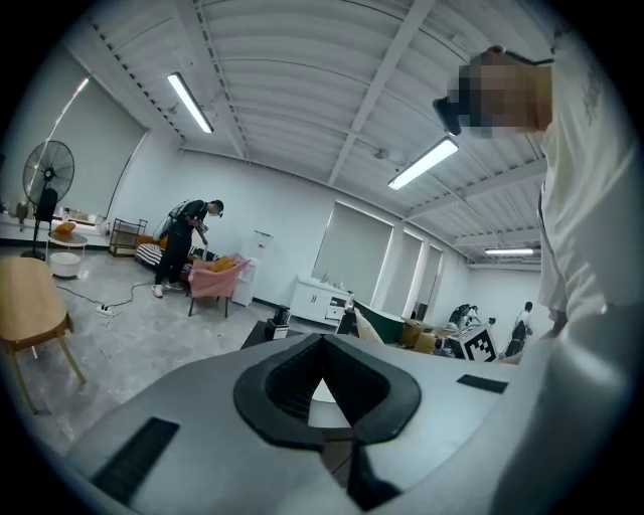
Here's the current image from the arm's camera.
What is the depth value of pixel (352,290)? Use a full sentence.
The distance from the camera to pixel (352,290) comes out to 3.24 m.

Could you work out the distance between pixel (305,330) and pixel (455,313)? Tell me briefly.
The 3D distance between pixel (305,330) and pixel (455,313) comes to 3.47 m.

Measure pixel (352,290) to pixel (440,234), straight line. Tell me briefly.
Pixel (352,290) and pixel (440,234) are 2.68 m apart.

